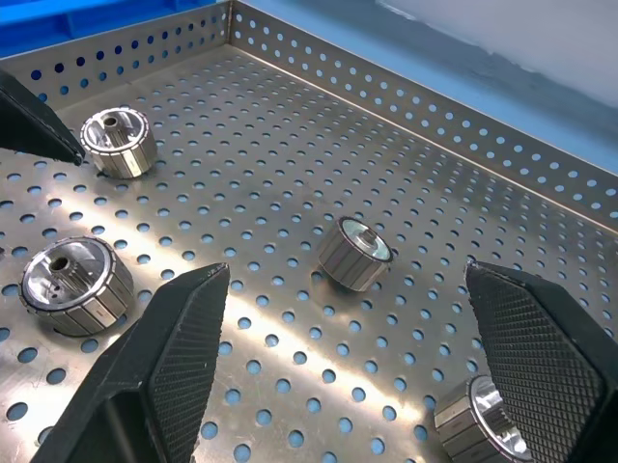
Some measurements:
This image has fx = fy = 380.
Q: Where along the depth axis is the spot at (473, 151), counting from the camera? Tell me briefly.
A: From the viewpoint of this photo, the spot at (473, 151) is 358 millimeters away.
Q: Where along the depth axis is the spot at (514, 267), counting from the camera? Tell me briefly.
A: From the viewpoint of this photo, the spot at (514, 267) is 279 millimeters away.
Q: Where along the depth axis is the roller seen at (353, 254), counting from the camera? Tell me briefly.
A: From the viewpoint of this photo, the roller seen at (353, 254) is 204 millimeters away.
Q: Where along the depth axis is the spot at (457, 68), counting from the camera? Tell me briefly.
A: From the viewpoint of this photo, the spot at (457, 68) is 488 millimeters away.
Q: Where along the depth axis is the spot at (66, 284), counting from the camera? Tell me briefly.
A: From the viewpoint of this photo, the spot at (66, 284) is 155 millimeters away.
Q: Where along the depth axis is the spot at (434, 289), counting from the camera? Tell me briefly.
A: From the viewpoint of this photo, the spot at (434, 289) is 239 millimeters away.
